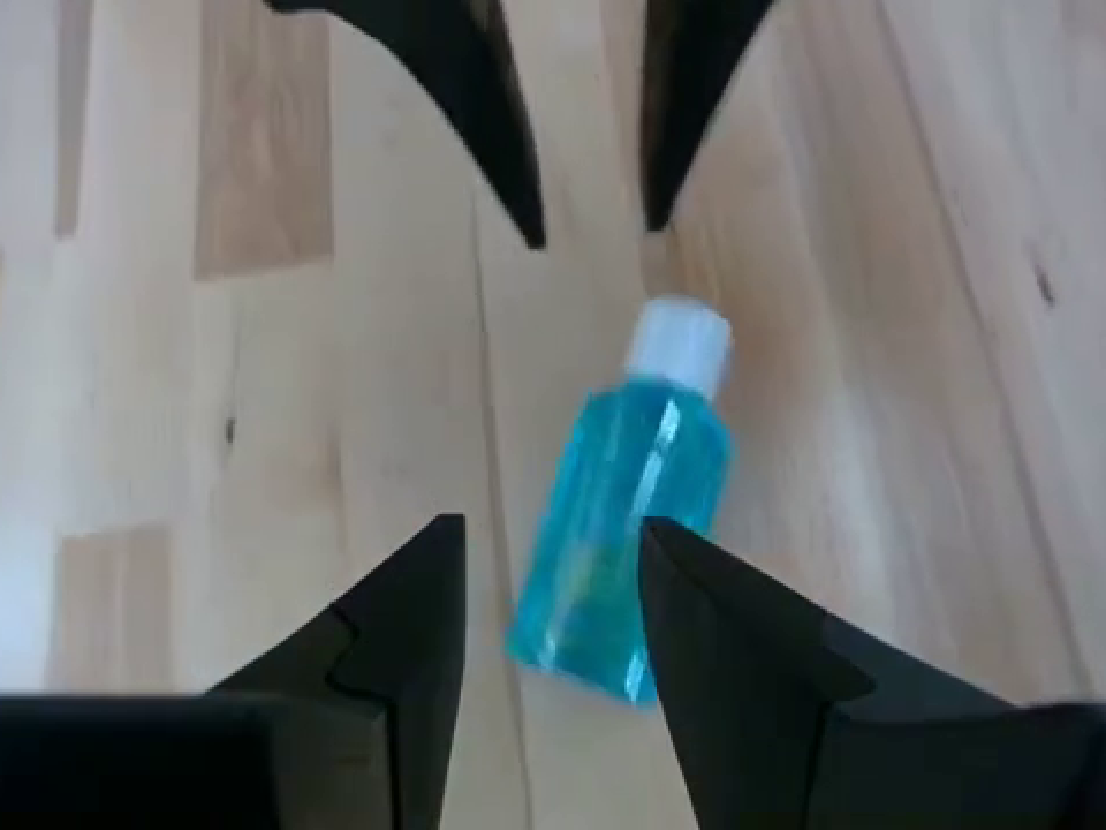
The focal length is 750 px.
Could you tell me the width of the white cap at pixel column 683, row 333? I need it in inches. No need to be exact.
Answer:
1 inch
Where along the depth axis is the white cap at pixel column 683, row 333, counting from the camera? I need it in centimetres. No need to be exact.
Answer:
18 centimetres
